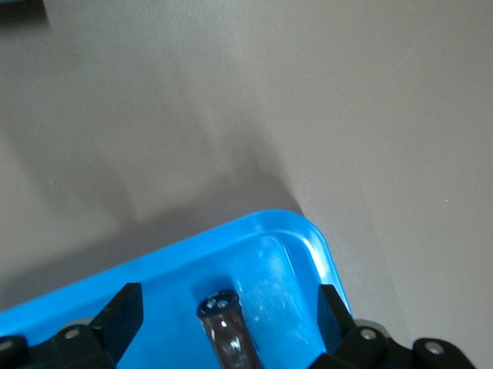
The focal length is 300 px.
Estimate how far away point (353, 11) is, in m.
0.191
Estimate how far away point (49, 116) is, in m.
0.187
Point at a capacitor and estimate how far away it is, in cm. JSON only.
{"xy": [226, 327], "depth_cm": 18.8}
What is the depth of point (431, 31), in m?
0.197
